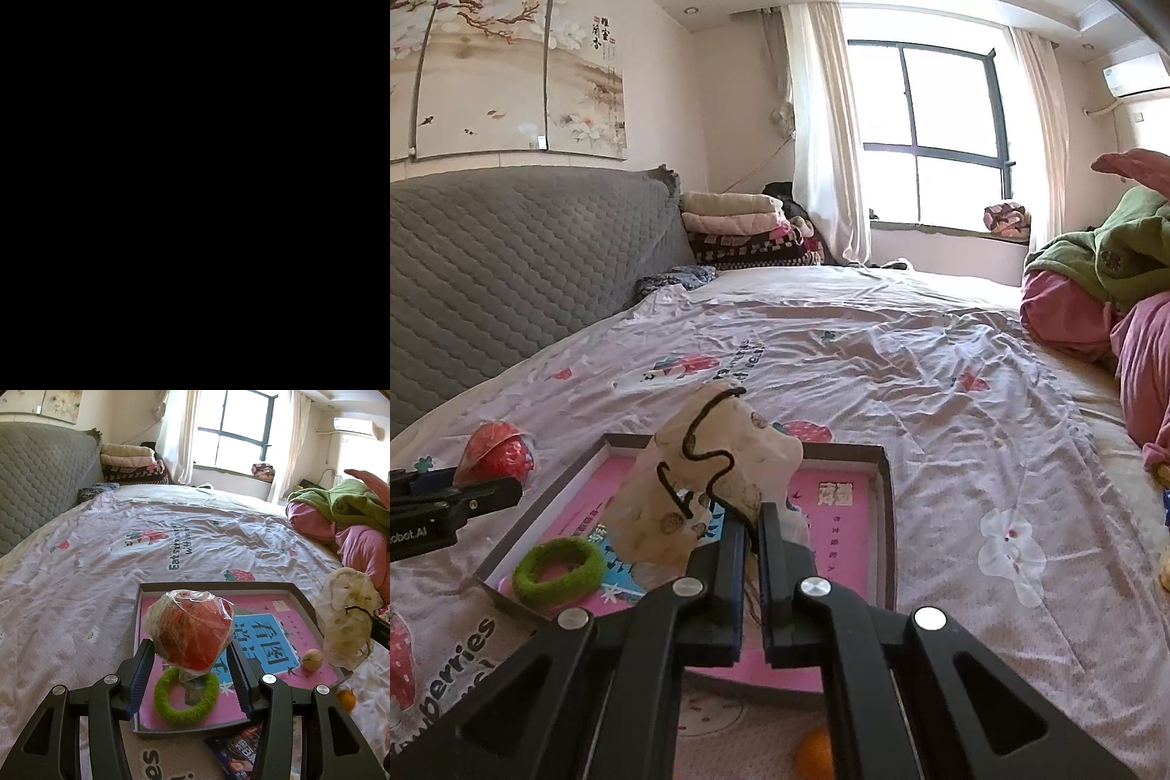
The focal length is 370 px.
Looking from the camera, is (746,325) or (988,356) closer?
(988,356)

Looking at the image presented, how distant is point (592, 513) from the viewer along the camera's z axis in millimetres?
307

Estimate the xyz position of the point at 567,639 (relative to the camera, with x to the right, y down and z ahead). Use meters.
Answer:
(-0.042, 0.049, 0.051)

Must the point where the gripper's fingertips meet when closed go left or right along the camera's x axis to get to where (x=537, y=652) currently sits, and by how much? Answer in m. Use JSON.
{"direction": "left", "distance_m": 0.038}

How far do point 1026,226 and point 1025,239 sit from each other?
12.0 cm

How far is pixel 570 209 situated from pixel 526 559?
1.17m

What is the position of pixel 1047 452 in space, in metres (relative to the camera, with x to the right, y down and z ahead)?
(0.307, 0.064, 0.334)

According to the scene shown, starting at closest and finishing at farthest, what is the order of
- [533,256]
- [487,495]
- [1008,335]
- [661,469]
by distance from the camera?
[661,469] < [487,495] < [1008,335] < [533,256]

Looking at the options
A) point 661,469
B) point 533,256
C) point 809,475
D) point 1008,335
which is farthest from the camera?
point 533,256

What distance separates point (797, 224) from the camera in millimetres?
1975

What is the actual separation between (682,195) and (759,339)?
147.6 cm

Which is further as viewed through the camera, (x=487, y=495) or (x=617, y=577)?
(x=617, y=577)

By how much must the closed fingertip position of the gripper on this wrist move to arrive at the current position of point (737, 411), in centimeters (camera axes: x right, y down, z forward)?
(-0.6, -4.0, 0.2)

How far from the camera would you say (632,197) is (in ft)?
4.33

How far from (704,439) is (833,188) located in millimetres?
2617

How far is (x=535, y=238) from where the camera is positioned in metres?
0.83

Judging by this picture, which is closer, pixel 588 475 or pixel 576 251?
pixel 588 475

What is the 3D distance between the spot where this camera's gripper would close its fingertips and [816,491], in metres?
0.20

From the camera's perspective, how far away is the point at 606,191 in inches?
45.77

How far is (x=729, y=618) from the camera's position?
0.222 feet

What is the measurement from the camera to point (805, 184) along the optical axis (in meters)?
2.32

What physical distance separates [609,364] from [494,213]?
0.62m

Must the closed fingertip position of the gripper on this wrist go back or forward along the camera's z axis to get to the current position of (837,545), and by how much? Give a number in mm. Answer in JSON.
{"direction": "forward", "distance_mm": 138}

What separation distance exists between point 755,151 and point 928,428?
2.71 meters

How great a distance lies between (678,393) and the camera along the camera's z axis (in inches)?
20.26

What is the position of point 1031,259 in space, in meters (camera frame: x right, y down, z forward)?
(0.692, -0.372, 0.793)

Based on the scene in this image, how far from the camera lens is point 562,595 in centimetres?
20.0
